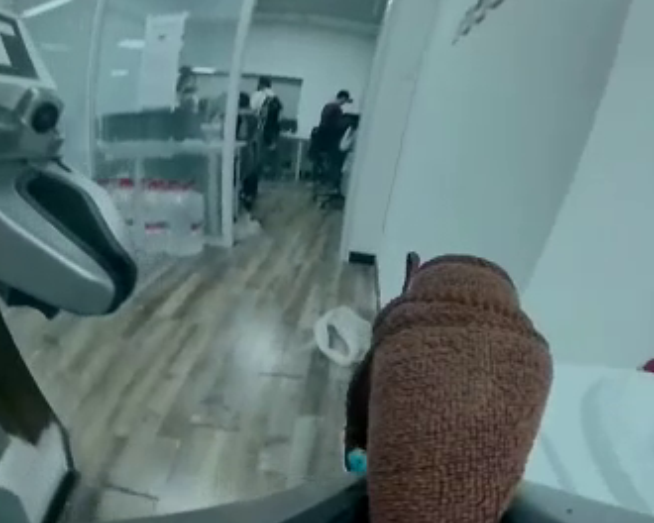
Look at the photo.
Prompt: In this picture, how far from the camera is point (294,415), in inches?
Response: About 42.6 inches.

Prompt: ok so point (173,189) and point (514,218), which one is further away from the camera in this shot
Response: Point (173,189).

Prompt: Need depth of point (510,183) from the camera. In inches, please.
Response: About 17.1 inches.

Prompt: Give the depth of point (438,446) relative to the camera. In inches, please.
Response: About 2.3 inches.

Prompt: Quick check: how far is point (157,268) from point (514,218), in inches?
Response: About 87.9 inches.

Prompt: What's the camera's distance to point (466,183), in inches?
Response: About 25.4 inches.

